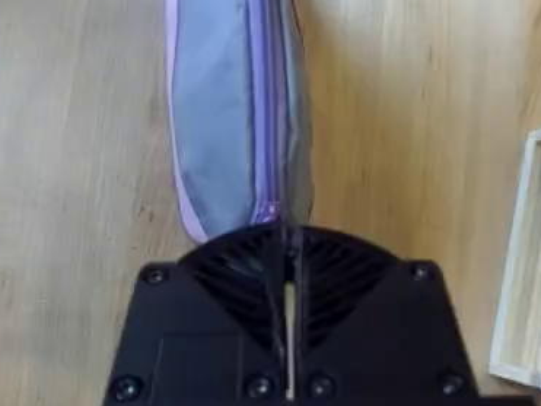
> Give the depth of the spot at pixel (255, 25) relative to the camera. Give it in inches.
10.1 in
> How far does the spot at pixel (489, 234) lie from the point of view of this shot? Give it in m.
0.390 m
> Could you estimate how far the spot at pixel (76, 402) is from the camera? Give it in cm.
30.9 cm
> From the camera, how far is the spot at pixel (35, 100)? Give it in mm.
323 mm
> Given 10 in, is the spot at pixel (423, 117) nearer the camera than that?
no
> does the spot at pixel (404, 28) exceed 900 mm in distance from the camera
no
